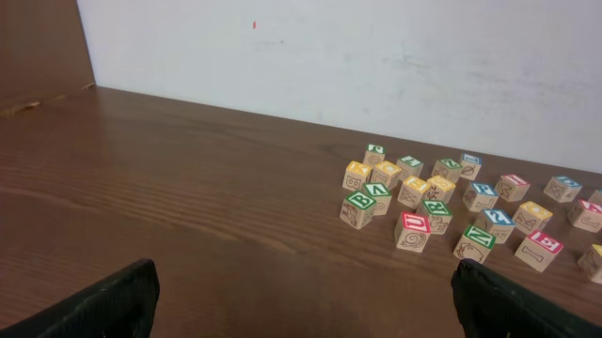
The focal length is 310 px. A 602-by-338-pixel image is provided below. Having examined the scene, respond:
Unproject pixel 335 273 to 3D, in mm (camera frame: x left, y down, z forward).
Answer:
(-32, 104, 305)

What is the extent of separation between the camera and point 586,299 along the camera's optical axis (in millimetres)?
315

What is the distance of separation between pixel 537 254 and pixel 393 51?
0.379m

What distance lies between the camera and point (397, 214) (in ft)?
1.306

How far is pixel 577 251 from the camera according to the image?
37.8 cm

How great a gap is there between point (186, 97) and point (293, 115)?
231mm

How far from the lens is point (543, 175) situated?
55.1 cm

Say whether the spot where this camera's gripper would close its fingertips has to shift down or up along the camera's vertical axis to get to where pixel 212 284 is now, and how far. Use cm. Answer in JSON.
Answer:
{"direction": "down", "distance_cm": 7.1}

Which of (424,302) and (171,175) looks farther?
(171,175)

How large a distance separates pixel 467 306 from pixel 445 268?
26.9cm

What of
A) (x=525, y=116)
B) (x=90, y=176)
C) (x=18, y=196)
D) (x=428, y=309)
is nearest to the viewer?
(x=428, y=309)

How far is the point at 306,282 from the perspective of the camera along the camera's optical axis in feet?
0.958

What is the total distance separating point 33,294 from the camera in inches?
9.82

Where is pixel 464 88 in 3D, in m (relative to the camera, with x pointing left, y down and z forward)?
(-0.291, -0.147, 0.548)

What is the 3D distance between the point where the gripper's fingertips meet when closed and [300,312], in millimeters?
192

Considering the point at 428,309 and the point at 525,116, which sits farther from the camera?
the point at 525,116

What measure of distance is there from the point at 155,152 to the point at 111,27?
13.17 inches

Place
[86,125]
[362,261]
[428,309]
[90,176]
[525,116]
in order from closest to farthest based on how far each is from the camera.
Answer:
[428,309], [362,261], [90,176], [86,125], [525,116]

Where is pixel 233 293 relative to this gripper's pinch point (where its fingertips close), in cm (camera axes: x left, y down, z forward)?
(6.1, 7.7, 17.8)

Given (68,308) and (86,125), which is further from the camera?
(86,125)

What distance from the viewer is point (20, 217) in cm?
31.7

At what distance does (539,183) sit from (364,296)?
43.0 cm

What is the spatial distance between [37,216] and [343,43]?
1.646ft

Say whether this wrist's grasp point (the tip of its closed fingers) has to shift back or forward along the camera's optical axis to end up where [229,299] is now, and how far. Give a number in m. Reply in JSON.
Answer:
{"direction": "forward", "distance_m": 0.172}

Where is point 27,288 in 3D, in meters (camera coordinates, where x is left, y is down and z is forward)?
(0.230, 0.099, 0.253)

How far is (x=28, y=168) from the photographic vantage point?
390mm

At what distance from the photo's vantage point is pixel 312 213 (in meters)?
0.380
